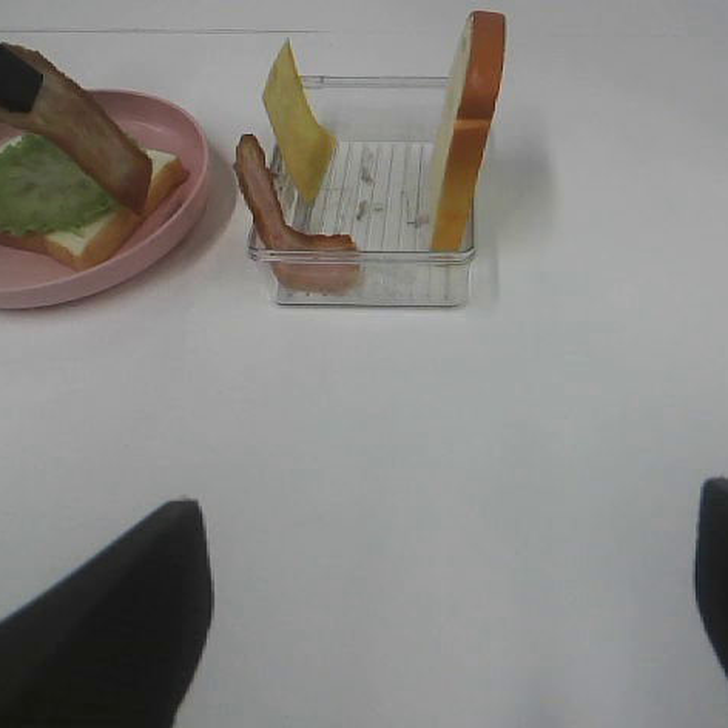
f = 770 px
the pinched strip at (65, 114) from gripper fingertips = 42 cm
